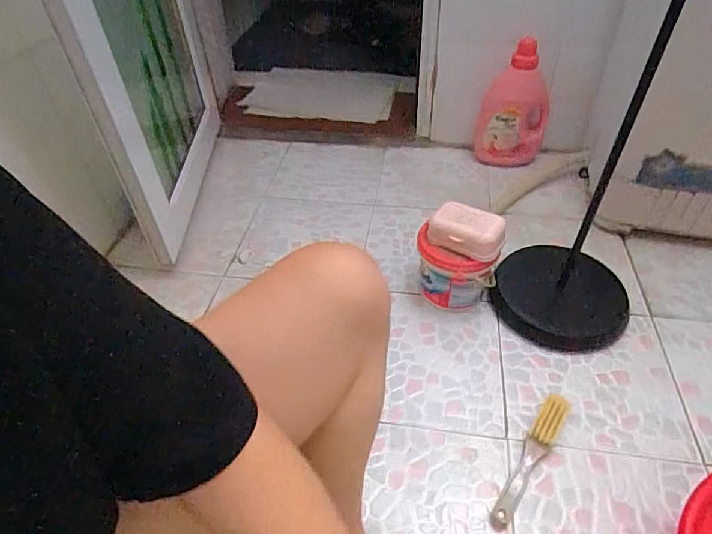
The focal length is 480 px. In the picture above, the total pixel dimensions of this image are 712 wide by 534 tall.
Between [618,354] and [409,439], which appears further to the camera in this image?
[618,354]

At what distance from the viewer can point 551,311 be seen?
93.5cm

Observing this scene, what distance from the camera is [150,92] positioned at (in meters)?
0.921

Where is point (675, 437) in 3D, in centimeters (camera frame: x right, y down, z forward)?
(51.3, 27.4, 77.2)

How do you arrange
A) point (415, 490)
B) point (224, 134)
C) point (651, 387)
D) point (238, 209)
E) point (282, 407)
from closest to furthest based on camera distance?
point (282, 407) → point (415, 490) → point (651, 387) → point (238, 209) → point (224, 134)

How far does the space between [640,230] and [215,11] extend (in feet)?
3.640

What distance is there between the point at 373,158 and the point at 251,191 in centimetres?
34.9

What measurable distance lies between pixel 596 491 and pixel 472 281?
0.386 m

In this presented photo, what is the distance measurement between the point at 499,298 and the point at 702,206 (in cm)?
46.7

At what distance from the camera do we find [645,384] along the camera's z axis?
84.0 centimetres

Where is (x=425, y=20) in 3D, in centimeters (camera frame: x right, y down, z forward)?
(19.6, -69.4, 133.8)

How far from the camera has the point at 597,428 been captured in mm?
788

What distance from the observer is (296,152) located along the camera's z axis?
135.7 cm

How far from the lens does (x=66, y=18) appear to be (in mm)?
643

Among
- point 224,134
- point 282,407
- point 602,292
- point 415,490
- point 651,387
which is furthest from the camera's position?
point 224,134

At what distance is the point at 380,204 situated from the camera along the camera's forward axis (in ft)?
4.013

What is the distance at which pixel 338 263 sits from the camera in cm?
39.2

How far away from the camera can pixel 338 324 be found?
392mm

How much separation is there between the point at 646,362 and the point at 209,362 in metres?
0.836

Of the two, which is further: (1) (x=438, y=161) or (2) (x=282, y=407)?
(1) (x=438, y=161)

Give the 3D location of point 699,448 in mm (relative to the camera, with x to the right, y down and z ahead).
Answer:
(544, 287, 762)

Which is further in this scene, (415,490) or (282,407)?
(415,490)

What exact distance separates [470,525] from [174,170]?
2.797ft
